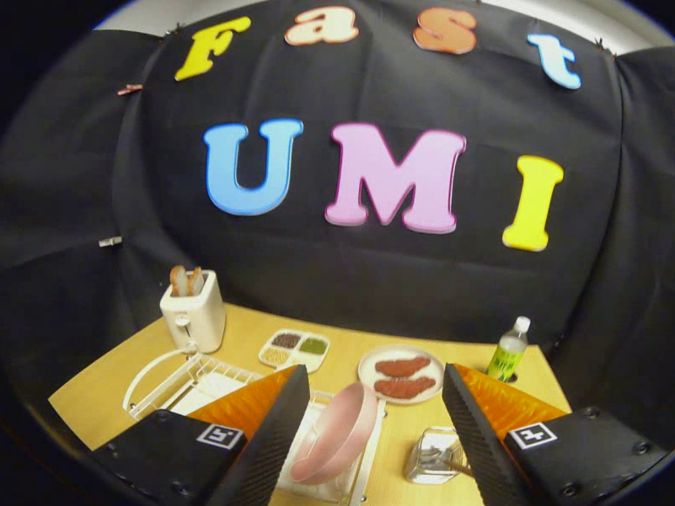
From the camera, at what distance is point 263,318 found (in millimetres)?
769

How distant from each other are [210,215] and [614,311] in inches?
51.81

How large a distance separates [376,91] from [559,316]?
3.147ft

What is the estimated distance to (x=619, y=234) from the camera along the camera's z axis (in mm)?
498

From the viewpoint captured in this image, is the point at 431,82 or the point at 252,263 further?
the point at 252,263

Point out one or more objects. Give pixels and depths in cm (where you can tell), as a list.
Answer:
- small clear basket (436, 455)
- round white dish (402, 373): 53.5 cm
- black cloth wall (636, 282)
- clear bottle (509, 351)
- white toaster (195, 312): 53.8 cm
- pink plate (336, 434)

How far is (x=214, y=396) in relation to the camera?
1.445ft

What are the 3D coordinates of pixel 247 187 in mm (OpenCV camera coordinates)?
(-262, -212, 740)

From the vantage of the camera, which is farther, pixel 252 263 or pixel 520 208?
pixel 252 263

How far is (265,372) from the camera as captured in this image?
54.4 cm

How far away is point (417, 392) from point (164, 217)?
3.216ft

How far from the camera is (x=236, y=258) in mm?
826

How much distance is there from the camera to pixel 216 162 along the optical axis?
734mm

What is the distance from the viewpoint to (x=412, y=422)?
40.8 centimetres

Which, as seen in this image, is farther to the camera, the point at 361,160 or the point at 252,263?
the point at 252,263

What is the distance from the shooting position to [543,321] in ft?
2.224

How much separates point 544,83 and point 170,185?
4.002 ft

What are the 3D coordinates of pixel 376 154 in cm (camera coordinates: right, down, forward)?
(8.9, -28.3, 64.5)
